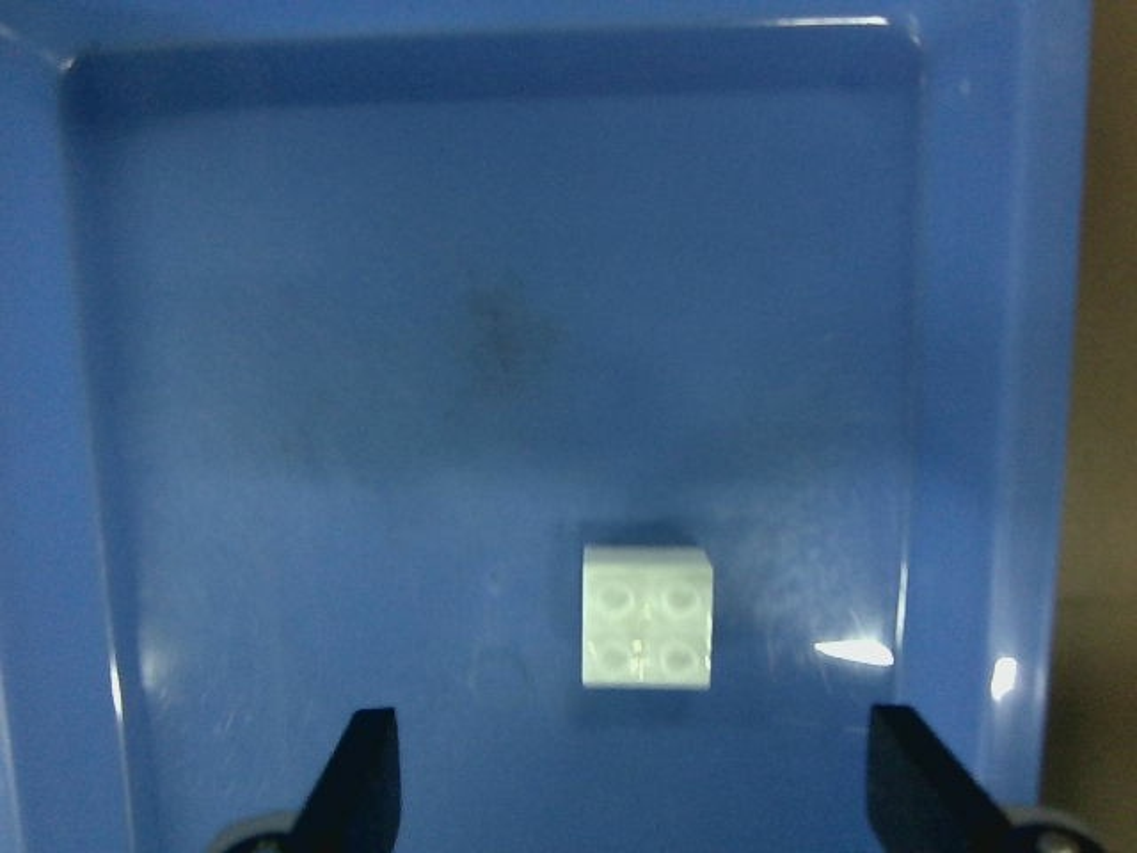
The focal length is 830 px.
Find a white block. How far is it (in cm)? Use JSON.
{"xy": [649, 596], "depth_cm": 19.3}
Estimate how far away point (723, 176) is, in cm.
19.0
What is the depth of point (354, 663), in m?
0.22
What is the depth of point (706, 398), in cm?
20.1
